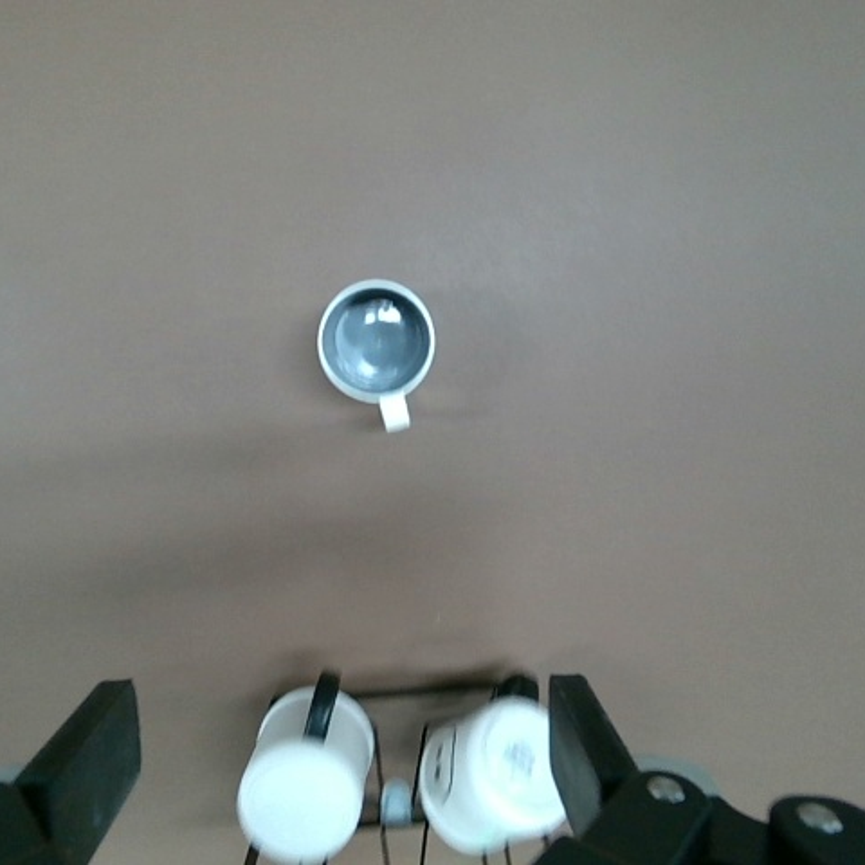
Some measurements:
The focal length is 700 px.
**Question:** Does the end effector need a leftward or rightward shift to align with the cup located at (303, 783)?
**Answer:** left

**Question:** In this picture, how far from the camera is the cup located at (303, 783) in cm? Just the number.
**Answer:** 48.3

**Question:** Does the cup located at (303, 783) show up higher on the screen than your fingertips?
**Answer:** no

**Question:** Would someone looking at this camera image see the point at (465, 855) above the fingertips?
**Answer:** no

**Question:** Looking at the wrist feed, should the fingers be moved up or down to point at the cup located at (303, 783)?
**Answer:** down

